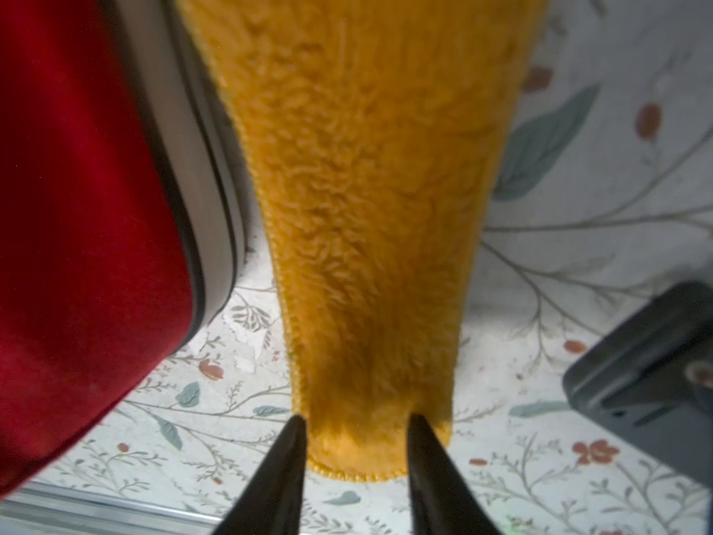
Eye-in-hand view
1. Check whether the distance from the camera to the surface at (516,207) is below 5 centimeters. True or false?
False
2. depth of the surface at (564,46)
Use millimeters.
Around 70 millimeters.
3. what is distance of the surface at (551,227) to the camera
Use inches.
Roughly 3.6 inches from the viewpoint.
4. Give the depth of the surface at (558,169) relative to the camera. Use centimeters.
Estimated at 8.3 centimeters.
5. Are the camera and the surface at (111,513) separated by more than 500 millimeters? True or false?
False
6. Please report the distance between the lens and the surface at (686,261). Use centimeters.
8.9 centimeters or so.
